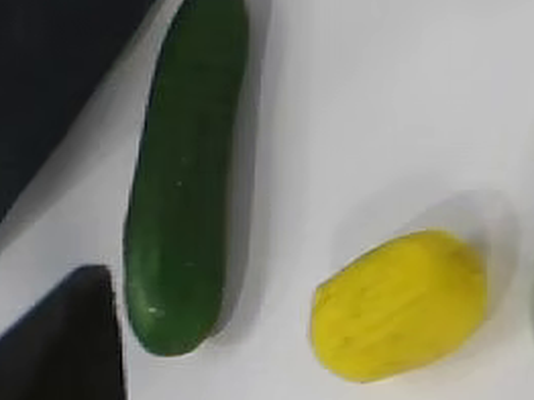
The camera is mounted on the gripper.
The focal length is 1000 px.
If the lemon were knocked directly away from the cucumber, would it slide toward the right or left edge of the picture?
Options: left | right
right
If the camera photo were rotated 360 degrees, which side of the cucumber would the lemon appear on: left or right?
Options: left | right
right
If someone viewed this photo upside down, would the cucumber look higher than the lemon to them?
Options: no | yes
no
